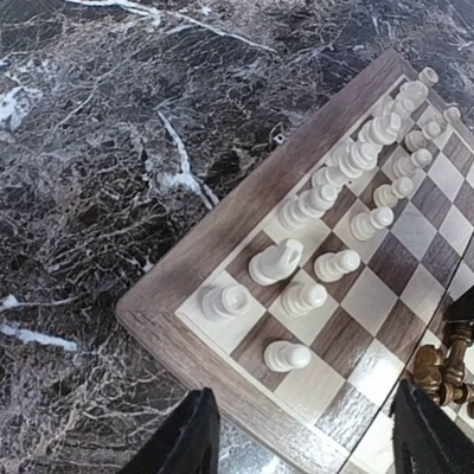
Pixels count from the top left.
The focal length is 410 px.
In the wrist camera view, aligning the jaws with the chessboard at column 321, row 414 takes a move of 0.4in to the right and 3.8in down.
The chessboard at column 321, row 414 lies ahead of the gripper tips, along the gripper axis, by 2.5in.
